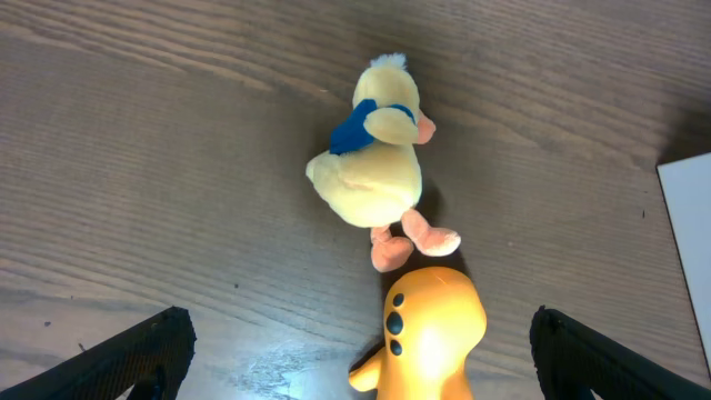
Operator: Work out how far the surface at (292,138) is from the camera's viewpoint. [millimeters] Answer in JSON.
Robot: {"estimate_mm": 287}
Operator: Work out how far the surface at (43,18) is from the camera's viewpoint. [millimeters] Answer in JSON.
Robot: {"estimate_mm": 290}
Operator: Work out how far the surface at (344,282) is from the camera's viewpoint. [millimeters] Answer in JSON.
Robot: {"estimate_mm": 275}
Operator: Work out how far the surface at (186,337) is from the camera's viewpoint. [millimeters] Answer in JSON.
Robot: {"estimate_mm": 95}
